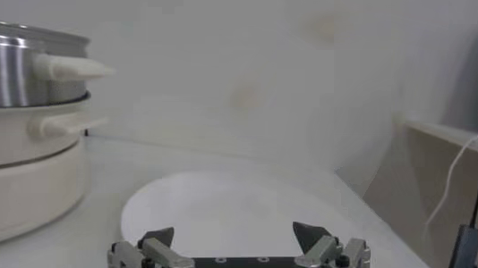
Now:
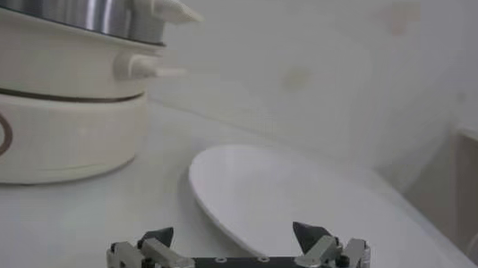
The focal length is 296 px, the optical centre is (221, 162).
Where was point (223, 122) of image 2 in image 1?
[181, 148]
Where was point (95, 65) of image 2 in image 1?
[6, 134]
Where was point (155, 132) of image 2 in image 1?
[106, 172]
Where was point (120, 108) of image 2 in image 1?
[45, 165]
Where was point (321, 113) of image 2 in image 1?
[272, 126]
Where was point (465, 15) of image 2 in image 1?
[385, 19]
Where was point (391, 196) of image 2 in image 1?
[345, 197]
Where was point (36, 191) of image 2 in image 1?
out of view
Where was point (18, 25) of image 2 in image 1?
out of view
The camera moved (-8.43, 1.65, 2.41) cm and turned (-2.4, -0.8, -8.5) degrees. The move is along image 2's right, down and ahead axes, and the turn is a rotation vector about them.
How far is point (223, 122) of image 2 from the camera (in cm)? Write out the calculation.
Match in image 1: (181, 148)
Lens distortion: small
With the camera's turn undone = (181, 148) rotated by (2.4, 0.8, 8.5) degrees = (188, 130)
Shift in x = 188 − 223 = -35 px
Pixels from centre = 188 − 221 = -33 px
Depth = (focal length × move right − pixels from centre × move ahead) / shift = (296 × (-8.43) − (-33) × 2.41) / (-35) = (-2495.28 − (-79.53)) / (-35) = -2415.75 / (-35) = 69.0 cm
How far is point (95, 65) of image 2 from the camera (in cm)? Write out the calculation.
Match in image 1: (6, 134)
Lens distortion: small
With the camera's turn undone = (6, 134) rotated by (2.4, 0.8, 8.5) degrees = (18, 91)
Shift in x = 18 − 95 = -77 px
Pixels from centre = 18 − 221 = -203 px
Depth = (focal length × move right − pixels from centre × move ahead) / shift = (296 × (-8.43) − (-203) × 2.41) / (-77) = (-2495.28 − (-489.23)) / (-77) = -2006.05 / (-77) = 26.1 cm
